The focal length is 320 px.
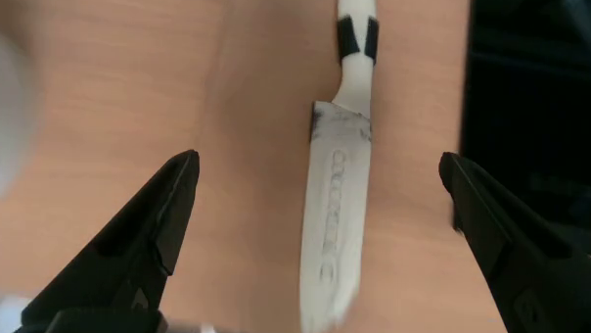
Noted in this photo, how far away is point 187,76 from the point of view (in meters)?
0.242

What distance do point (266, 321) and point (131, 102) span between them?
7.21 inches

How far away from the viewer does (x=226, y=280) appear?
0.213 m

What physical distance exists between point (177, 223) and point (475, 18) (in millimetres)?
285

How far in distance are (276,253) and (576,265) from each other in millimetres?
170

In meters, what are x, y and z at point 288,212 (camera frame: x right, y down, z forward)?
(-0.005, 0.032, 0.224)

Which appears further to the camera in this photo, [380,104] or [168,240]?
[380,104]

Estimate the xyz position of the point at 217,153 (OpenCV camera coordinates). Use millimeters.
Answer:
(-56, -10, 230)

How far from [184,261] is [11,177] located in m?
0.134

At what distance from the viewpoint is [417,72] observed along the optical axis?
25.1 cm

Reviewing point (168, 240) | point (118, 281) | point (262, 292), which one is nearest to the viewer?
point (118, 281)

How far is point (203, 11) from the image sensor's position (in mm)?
254

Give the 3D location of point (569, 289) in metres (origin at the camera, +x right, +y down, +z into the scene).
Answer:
(0.057, 0.025, 0.065)

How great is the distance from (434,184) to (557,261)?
168 mm

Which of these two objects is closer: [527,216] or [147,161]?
[527,216]

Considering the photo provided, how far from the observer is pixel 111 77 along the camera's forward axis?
0.782 ft

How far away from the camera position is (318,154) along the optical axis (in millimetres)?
219

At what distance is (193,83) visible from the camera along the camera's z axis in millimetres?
241

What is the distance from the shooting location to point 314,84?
0.245 m

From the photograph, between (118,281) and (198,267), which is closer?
(118,281)

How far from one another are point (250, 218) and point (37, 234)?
0.466ft

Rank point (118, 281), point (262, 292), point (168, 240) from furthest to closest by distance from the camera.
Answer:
point (262, 292), point (168, 240), point (118, 281)

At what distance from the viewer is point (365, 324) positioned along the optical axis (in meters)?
0.212
